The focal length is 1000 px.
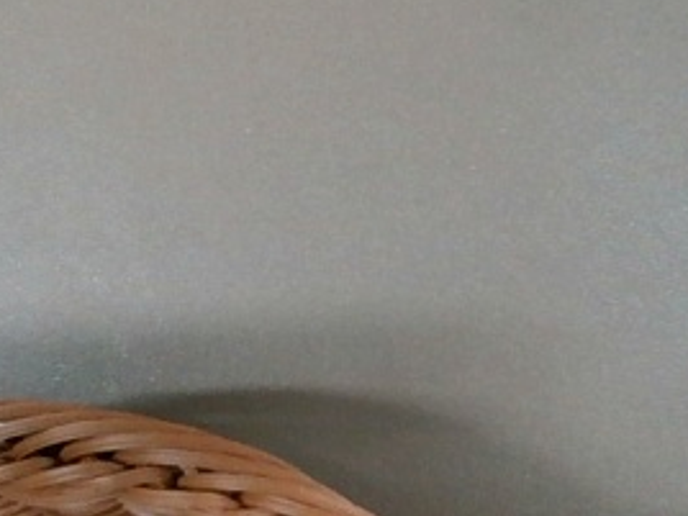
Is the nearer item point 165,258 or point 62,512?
point 62,512

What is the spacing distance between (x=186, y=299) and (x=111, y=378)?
2.9 cm

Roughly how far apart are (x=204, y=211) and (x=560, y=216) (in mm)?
87

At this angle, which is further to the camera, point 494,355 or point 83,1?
point 83,1

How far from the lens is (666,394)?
0.23 meters

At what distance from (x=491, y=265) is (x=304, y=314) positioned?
0.05m

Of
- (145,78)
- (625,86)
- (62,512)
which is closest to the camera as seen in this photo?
(62,512)

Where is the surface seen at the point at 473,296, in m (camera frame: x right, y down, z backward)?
(0.030, 0.009, -0.235)

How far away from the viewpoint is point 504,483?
23.1 cm

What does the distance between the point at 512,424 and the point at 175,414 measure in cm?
8.3

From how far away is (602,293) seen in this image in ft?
0.75

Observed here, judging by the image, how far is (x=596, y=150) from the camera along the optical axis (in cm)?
23.1

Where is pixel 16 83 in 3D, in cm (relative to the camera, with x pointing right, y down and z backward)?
(-8.6, -4.6, -26.0)

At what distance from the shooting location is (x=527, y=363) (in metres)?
0.23

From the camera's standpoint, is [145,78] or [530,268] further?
[145,78]

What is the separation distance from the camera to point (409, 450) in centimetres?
23.6

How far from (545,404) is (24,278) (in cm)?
13.6

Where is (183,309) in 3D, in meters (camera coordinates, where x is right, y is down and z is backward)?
(-0.040, 0.013, -0.249)

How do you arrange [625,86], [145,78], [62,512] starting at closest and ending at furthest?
[62,512] → [625,86] → [145,78]

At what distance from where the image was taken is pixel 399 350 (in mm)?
238

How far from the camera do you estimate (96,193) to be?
25.5cm

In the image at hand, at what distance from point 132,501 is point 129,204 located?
0.10 m

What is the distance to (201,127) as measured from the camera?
0.820 feet
